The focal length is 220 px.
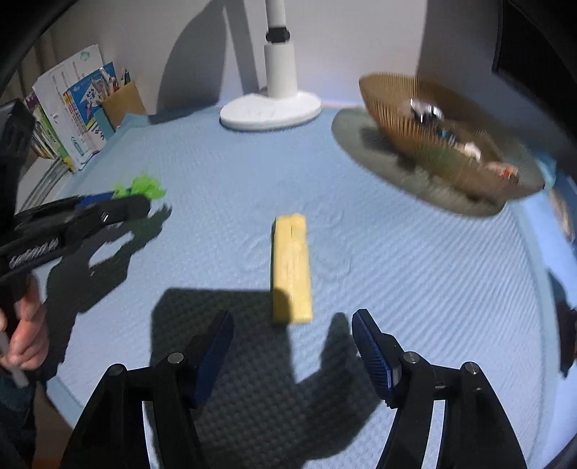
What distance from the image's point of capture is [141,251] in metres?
0.172

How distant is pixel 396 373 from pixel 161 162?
1.070 ft

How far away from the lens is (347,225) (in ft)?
0.566

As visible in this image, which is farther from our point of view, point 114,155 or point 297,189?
point 114,155

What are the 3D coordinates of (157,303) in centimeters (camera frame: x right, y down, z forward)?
(-10.2, 3.7, 14.6)

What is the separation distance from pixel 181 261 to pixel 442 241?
0.220 metres

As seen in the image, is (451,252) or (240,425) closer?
(240,425)

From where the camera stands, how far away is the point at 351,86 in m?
0.304

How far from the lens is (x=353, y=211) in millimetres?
179

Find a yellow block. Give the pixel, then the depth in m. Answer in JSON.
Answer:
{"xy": [291, 267], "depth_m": 0.144}

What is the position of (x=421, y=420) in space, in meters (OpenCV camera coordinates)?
(0.037, 0.047, 0.042)

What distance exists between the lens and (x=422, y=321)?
0.420ft

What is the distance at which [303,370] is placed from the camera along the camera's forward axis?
0.393 ft

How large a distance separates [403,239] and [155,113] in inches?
23.80

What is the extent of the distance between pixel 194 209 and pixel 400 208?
19.0 cm

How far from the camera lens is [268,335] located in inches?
5.20

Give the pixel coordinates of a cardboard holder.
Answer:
[125, 106]

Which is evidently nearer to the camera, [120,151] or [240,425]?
[240,425]

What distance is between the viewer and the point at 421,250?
0.157m
